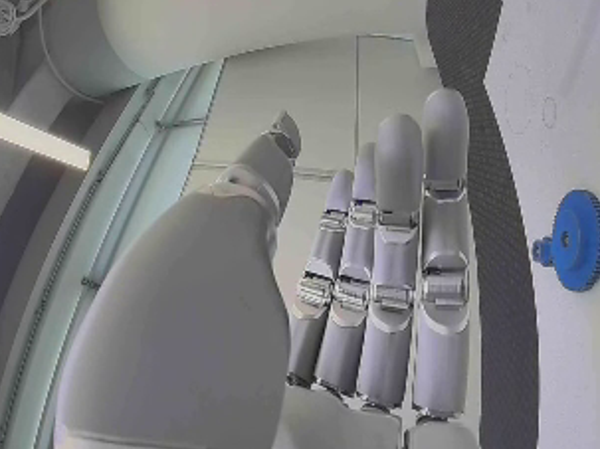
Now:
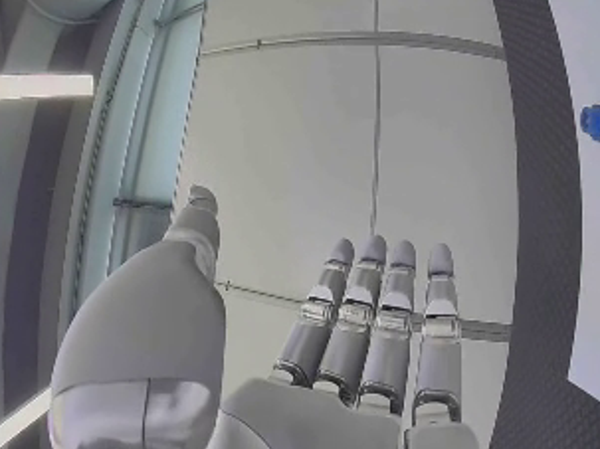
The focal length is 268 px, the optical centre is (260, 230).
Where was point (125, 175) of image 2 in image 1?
[99, 258]
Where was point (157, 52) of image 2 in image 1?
[153, 151]
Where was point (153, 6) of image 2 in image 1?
[157, 108]
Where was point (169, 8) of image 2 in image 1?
[171, 114]
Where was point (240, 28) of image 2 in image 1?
[233, 151]
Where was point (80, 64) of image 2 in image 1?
[79, 138]
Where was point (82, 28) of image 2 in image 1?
[88, 105]
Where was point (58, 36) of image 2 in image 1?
[65, 103]
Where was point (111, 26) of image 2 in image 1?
[116, 114]
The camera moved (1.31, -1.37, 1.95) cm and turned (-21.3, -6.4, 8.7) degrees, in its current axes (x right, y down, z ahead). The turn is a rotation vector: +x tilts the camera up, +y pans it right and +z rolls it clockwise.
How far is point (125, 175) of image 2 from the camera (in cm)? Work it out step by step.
In image 1: (99, 258)
Lens distortion: too large to triangulate
Depth ≈ 194.5 cm
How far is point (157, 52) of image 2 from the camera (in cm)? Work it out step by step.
In image 1: (153, 151)
Lens distortion: too large to triangulate
Depth ≈ 190.0 cm
